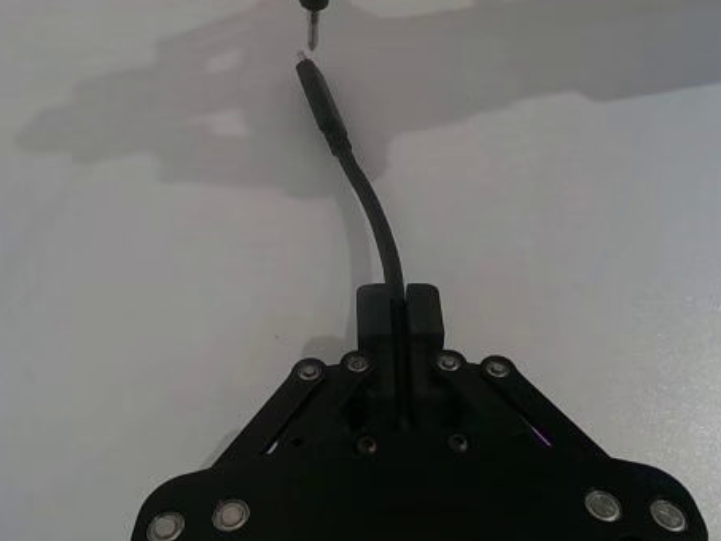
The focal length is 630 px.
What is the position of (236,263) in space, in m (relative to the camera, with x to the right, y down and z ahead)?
(-0.038, -0.002, 0.195)

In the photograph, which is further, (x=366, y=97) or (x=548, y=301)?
(x=366, y=97)

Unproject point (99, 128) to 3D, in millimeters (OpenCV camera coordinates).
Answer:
(-93, -51, 225)

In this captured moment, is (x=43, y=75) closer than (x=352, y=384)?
No

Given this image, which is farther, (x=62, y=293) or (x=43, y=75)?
(x=43, y=75)

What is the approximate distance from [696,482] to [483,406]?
2.59 inches

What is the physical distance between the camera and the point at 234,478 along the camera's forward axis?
0.105 meters

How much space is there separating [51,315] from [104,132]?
7.0 cm

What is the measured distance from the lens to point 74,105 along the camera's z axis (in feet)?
0.759

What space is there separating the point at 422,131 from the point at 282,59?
0.062 m

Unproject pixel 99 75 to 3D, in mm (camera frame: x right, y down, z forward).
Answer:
(-98, -73, 237)

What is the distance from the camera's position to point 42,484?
0.553 feet

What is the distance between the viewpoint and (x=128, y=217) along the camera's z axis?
8.13 inches

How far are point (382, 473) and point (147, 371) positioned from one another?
0.329ft

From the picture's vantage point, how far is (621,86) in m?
0.216

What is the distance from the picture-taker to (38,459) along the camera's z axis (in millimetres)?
172

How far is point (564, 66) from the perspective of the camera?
22.3 cm

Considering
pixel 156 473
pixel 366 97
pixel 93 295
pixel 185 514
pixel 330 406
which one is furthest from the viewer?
pixel 366 97

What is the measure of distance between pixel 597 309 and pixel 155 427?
12.8 centimetres

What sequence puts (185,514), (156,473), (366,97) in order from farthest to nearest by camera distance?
(366,97) > (156,473) > (185,514)

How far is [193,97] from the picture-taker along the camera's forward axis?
0.229 metres

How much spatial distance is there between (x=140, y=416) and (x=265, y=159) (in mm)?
90

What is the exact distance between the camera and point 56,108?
231 mm
